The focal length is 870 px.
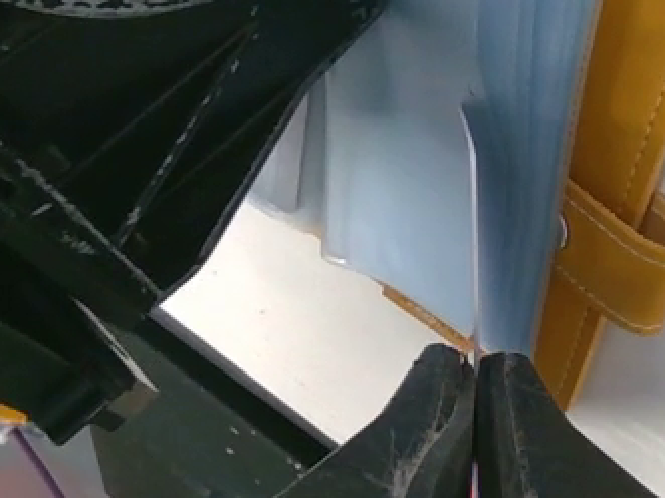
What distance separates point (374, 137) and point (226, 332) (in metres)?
0.13

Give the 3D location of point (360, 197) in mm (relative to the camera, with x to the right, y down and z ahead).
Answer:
(8, -12, 212)

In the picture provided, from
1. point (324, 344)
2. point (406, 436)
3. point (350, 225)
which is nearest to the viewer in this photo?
point (406, 436)

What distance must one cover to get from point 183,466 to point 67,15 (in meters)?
0.30

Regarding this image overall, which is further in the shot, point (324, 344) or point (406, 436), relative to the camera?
point (324, 344)

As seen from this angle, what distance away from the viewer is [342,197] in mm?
216

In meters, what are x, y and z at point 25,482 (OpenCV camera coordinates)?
(-0.194, 0.152, 0.601)

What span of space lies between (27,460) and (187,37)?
1.591 feet

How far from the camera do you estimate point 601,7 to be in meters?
0.15

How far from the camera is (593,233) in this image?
6.56 inches

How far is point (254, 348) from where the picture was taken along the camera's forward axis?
0.30m

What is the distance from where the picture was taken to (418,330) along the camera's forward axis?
0.23 meters

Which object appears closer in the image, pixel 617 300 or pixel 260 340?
pixel 617 300

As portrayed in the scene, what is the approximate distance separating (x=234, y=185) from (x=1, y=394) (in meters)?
0.06

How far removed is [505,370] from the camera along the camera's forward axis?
0.412ft

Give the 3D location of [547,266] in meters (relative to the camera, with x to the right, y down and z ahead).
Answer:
(0.044, 0.003, 0.172)

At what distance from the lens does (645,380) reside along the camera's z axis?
7.15 inches

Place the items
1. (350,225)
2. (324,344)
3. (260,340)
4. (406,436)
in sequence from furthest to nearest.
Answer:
(260,340)
(324,344)
(350,225)
(406,436)

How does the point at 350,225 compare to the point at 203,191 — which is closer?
the point at 203,191

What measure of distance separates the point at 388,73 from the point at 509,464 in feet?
0.38

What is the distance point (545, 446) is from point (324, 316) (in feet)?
0.56

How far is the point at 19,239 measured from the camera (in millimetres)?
131

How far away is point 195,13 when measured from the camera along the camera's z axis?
5.77 inches
